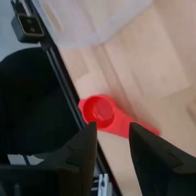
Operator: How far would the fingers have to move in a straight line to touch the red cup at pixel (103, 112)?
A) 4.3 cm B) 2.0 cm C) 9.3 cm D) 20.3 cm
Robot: D
